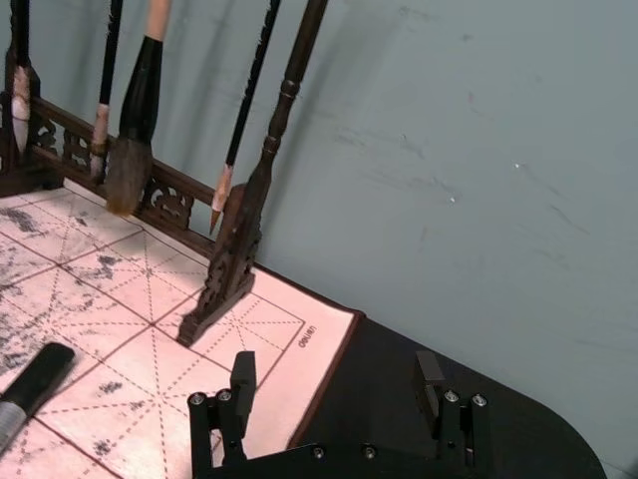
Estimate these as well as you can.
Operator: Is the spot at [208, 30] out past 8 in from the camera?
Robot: Yes.
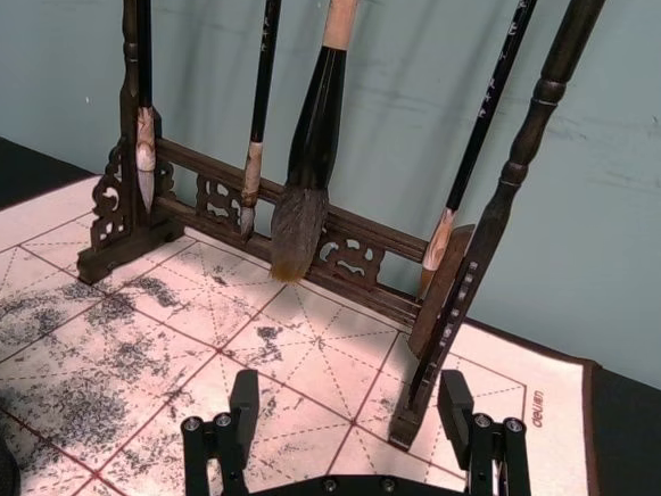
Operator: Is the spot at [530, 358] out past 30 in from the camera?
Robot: No.
